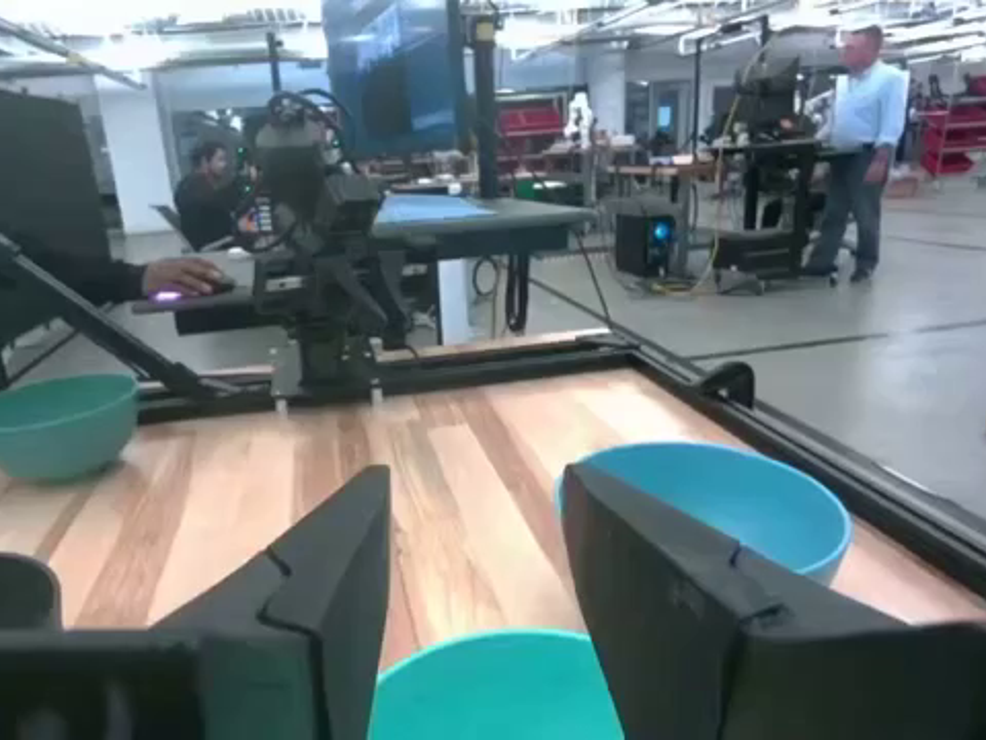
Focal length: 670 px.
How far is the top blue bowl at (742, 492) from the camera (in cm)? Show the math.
Physical span ≈ 13.1 cm
Edges: (643, 444), (847, 546)
Span in the image = √((847 - 643)² + (546 - 444)²) = 228 px
Distance from the camera = focal length × physical span / span in the image = 670 × 13.1 / 228 = 38.5 cm
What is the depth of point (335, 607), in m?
0.06
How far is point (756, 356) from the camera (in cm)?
332.3
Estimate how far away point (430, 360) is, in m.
0.83
